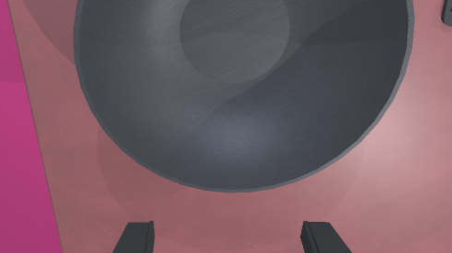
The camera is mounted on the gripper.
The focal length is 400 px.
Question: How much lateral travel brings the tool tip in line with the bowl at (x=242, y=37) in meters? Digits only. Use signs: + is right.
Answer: 0.022

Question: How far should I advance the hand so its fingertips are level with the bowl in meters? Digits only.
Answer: 0.178

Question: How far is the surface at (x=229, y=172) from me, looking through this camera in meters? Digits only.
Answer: 0.280

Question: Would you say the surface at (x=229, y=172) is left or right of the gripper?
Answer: right

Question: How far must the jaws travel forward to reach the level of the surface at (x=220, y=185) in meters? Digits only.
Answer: 0.126

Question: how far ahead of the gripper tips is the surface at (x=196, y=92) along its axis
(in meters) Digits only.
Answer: 0.177

